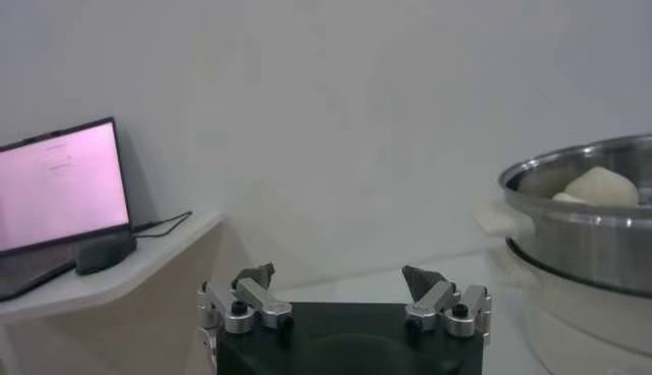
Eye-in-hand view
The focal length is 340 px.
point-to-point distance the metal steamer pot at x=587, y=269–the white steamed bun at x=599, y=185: 18 centimetres
